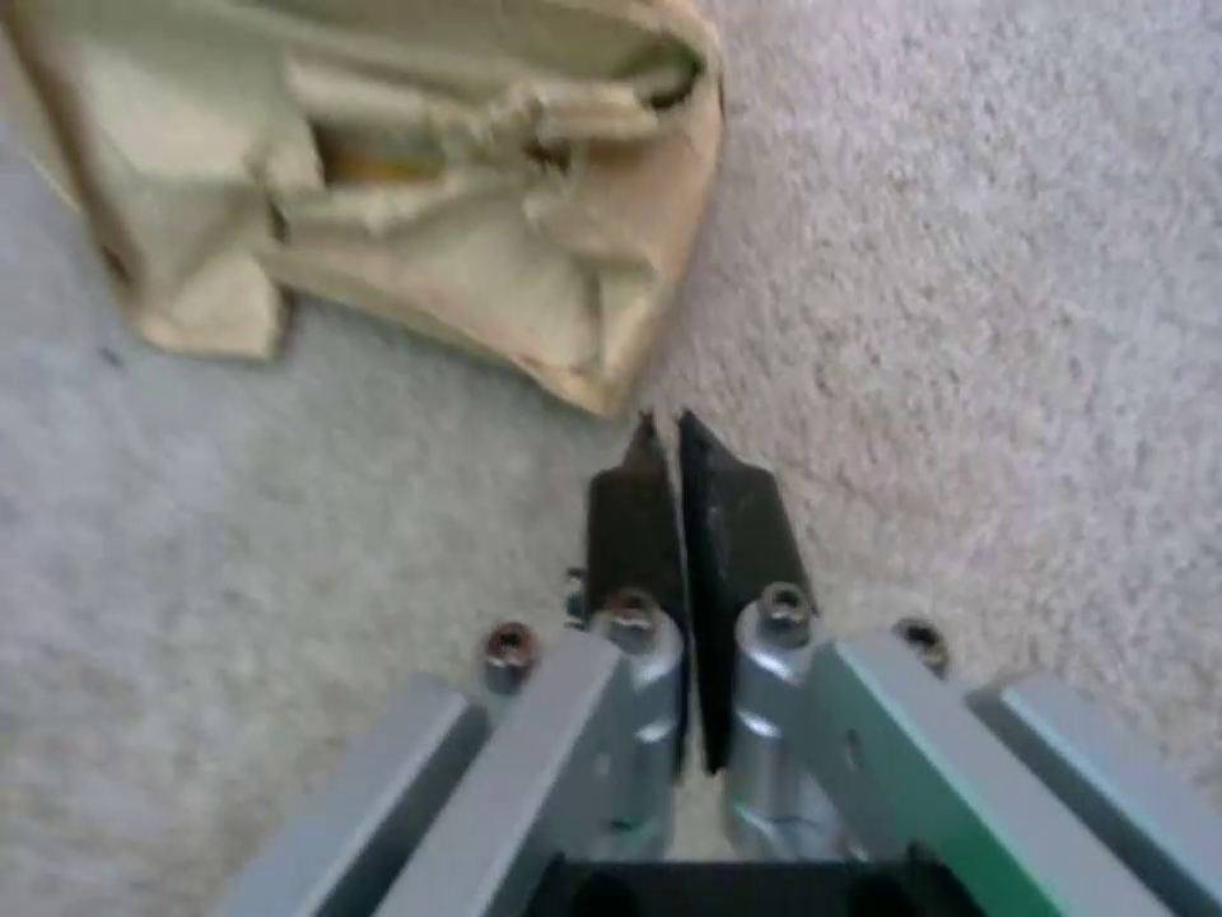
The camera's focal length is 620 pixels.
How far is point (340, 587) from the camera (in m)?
0.14
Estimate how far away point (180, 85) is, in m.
0.13
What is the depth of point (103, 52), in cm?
12.5
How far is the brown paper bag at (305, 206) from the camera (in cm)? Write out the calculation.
True size ≈ 14.0 cm
Edges: (79, 206), (703, 206)
Apparent size = 703 - 79 = 624 px
Distance = focal length * true size / apparent size = 620 * 14.0 / 624 = 13.9 cm
